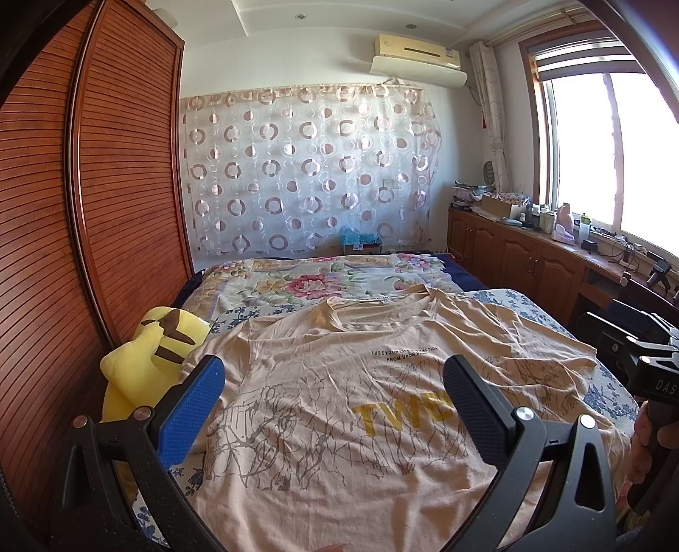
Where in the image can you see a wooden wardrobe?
[84,212]

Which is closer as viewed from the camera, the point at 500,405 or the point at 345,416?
the point at 500,405

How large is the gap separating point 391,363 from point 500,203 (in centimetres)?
177.7

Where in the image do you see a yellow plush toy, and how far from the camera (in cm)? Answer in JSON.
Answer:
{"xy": [148, 353], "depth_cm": 42.2}

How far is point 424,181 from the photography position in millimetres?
1981

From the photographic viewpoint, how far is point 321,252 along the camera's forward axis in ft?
7.125

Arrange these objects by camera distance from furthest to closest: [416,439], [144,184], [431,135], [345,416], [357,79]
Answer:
[431,135], [357,79], [144,184], [345,416], [416,439]

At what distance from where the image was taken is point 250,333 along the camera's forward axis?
16.00 inches

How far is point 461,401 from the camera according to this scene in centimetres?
8.6

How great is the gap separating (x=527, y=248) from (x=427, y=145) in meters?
1.196

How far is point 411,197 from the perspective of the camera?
6.708 feet

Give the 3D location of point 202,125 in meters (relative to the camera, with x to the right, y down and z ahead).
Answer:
(-1.052, -1.297, 1.645)

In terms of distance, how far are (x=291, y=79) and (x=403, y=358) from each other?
220.2cm

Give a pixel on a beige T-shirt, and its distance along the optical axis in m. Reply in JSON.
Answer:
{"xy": [340, 382], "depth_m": 0.310}

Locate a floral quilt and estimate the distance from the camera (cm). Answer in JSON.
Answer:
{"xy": [313, 285], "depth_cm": 120.7}

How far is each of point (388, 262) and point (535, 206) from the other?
4.069 ft

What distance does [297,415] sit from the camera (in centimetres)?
26.4

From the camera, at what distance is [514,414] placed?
0.061m

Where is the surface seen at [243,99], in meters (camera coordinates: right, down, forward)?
(-0.709, -1.475, 1.616)

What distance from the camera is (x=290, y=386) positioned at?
306 millimetres

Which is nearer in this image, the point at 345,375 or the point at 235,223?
the point at 345,375
